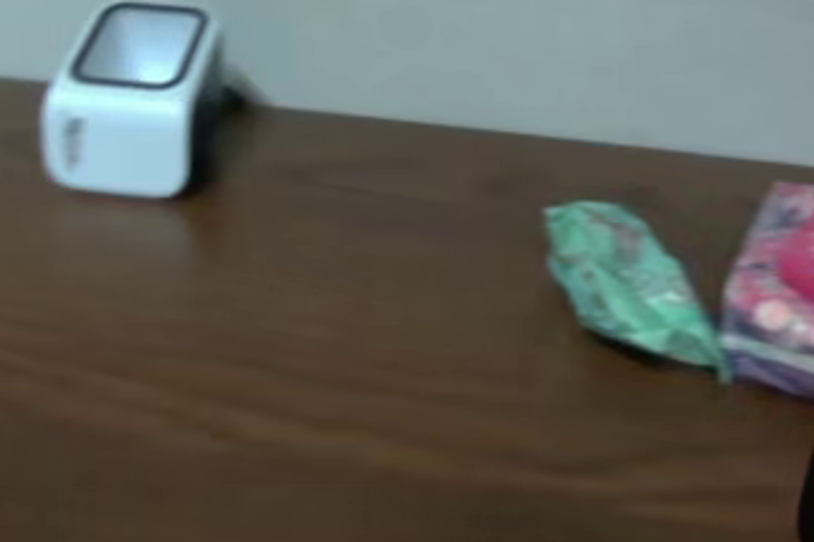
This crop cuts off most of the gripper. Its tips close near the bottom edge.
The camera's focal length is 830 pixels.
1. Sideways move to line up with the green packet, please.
right 119 millimetres
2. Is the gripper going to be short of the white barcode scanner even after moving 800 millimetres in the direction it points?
no
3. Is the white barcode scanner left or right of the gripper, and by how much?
left 135 millimetres
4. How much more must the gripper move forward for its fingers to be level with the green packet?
about 272 millimetres
